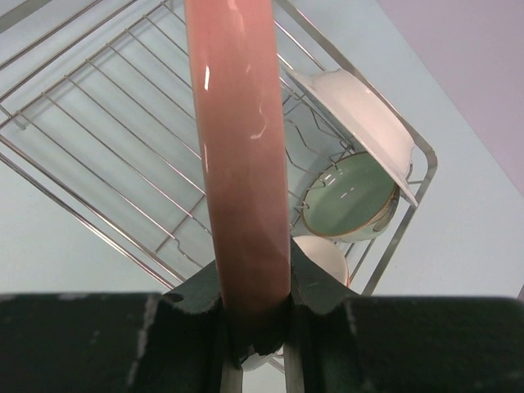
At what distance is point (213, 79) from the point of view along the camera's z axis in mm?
64

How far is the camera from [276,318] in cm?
8.3

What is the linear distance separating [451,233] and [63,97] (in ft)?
1.924

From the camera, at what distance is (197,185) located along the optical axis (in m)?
0.394

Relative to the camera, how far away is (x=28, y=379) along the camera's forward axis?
30 millimetres

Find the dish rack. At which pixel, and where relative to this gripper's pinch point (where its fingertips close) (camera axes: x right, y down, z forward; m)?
[99,123], offset (-0.188, -0.101, 0.219)

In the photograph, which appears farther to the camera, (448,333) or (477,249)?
(477,249)

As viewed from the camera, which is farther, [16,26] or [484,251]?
[484,251]

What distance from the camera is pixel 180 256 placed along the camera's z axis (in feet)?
1.218

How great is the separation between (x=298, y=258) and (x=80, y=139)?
0.345 meters

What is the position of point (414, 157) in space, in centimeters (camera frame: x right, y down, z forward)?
(24.5, -6.2, 51.5)

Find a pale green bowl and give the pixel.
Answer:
[348,197]

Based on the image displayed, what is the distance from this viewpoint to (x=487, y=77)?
1.649ft

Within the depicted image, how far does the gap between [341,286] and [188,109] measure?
372 mm

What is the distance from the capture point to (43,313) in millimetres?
34

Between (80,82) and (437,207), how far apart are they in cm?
54.1

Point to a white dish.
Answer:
[360, 123]

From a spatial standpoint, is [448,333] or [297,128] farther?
[297,128]

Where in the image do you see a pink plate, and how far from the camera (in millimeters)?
(238, 163), 68 millimeters

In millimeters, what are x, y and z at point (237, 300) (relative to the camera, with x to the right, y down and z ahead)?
(-6, 26, 79)

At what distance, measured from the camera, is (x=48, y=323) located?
0.108 feet
